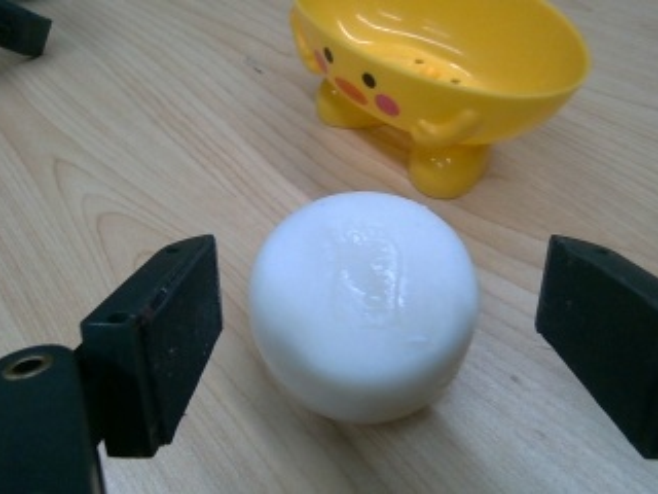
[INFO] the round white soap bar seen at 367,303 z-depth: 11.4 cm
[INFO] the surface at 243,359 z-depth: 14.7 cm
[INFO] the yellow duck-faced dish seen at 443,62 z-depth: 19.6 cm
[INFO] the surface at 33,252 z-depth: 17.7 cm
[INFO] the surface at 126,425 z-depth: 6.9 cm
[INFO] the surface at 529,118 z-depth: 14.1 cm
